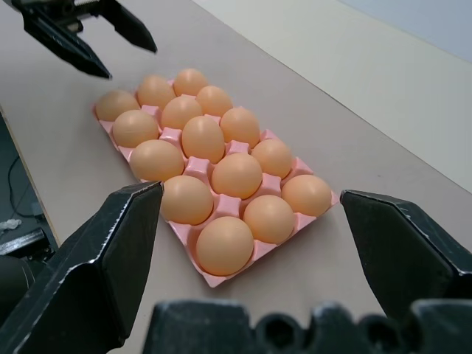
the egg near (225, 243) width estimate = 40 mm
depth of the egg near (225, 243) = 198 mm
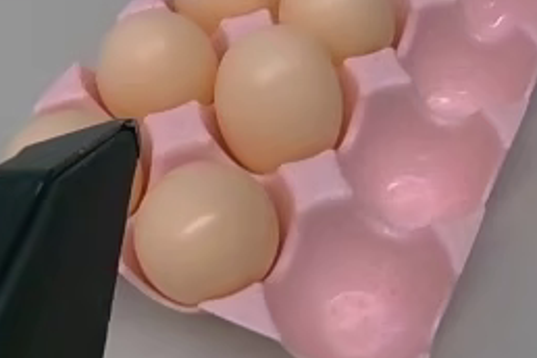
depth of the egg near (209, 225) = 202 mm
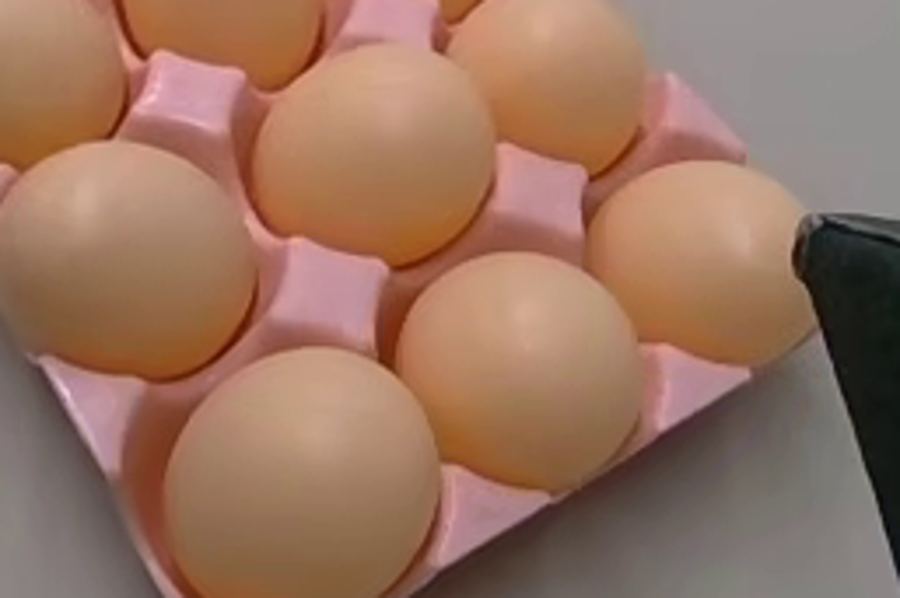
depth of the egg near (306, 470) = 198 mm
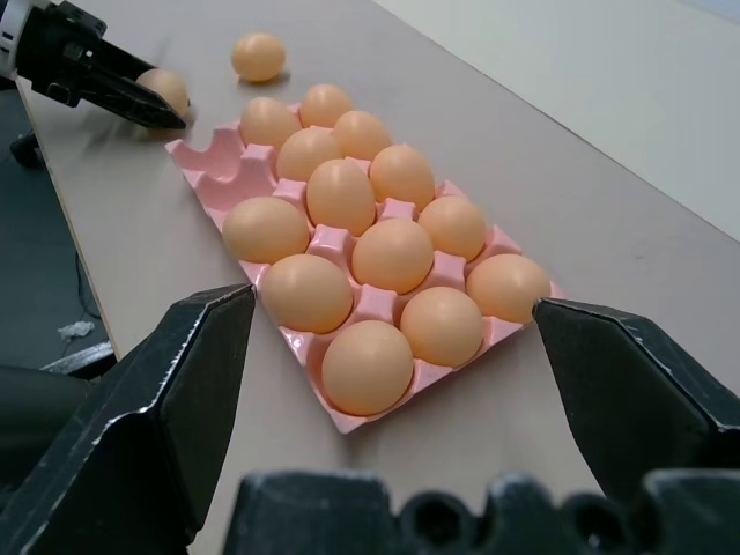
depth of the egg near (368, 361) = 191 mm
